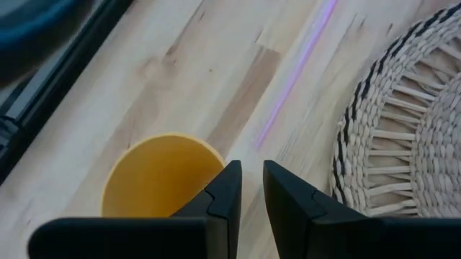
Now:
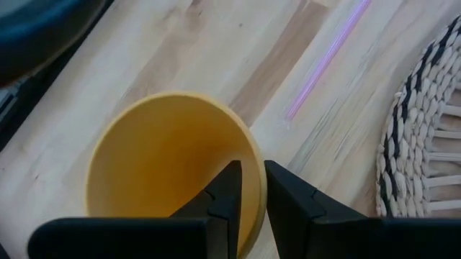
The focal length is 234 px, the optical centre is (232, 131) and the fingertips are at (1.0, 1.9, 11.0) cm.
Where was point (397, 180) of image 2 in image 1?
[346, 194]
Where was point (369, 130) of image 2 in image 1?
[321, 154]
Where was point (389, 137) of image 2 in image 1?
[336, 158]
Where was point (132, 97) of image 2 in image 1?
[119, 139]
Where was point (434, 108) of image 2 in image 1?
[367, 132]
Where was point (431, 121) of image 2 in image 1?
[366, 143]
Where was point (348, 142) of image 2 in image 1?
[306, 165]
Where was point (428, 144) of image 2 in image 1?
[365, 161]
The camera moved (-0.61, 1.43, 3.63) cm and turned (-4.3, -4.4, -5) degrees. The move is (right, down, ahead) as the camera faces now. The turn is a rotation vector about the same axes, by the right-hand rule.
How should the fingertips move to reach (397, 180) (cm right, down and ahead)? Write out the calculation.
Match in image 1: (346, 194)
Lens distortion: small
Without the rotation = (346, 194) rotated by (4.3, 4.4, 5) degrees = (361, 188)
Disparity in x = 361 - 397 = -36 px
Pixels from centre = 361 - 232 = 129 px
Depth = (focal length * move right - pixels from centre * move ahead) / disparity = (234 * (-0.61) - 129 * 3.63) / (-36) = (-142.74 - 468.27) / (-36) = -611.01 / (-36) = 17.0 cm
Right of the camera ≈ 12.2 cm
Down from the camera ≈ 3.6 cm
Offset = (right, down, depth) - fingertips = (12.2, 3.6, 17.0) - (1.0, 1.9, 11.0) = (11.2, 1.7, 6.0) cm
Is that point where the fingertips would close? no
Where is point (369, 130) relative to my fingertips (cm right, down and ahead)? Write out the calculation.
Match in image 1: (321, 154)
Lens distortion: small
Without the rotation = (321, 154) rotated by (4.3, 4.4, 5) degrees = (340, 145)
Disparity in x = 340 - 369 = -29 px
Pixels from centre = 340 - 232 = 108 px
Depth = (focal length * move right - pixels from centre * move ahead) / disparity = (234 * (-0.61) - 108 * 3.63) / (-29) = (-142.74 - 392.04) / (-29) = -534.78 / (-29) = 18.4 cm
Right of the camera = (x - centre x) * depth / focal length = (369 - 232) * 18.4 / 234 = 10.8 cm
Down from the camera = (y - centre y) * depth / focal length = (130 - 131) * 18.4 / 234 = -0.1 cm
Offset = (right, down, depth) - fingertips = (10.8, -0.1, 18.4) - (1.0, 1.9, 11.0) = (9.8, -2.0, 7.4) cm
Is that point where the fingertips would close? no
